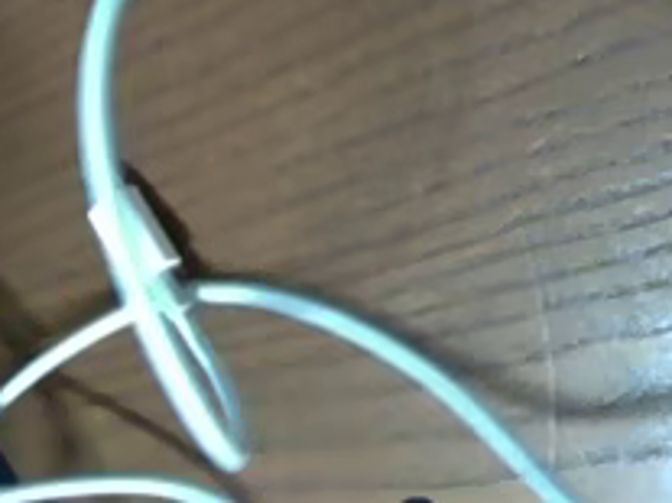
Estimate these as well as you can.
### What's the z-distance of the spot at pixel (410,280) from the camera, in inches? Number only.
7.0

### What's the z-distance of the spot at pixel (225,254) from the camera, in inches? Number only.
7.8

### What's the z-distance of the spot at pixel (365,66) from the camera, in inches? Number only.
6.7

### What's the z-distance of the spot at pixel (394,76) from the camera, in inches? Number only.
6.6

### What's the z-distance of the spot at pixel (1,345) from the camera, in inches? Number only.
9.3

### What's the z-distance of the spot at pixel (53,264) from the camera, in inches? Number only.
8.7

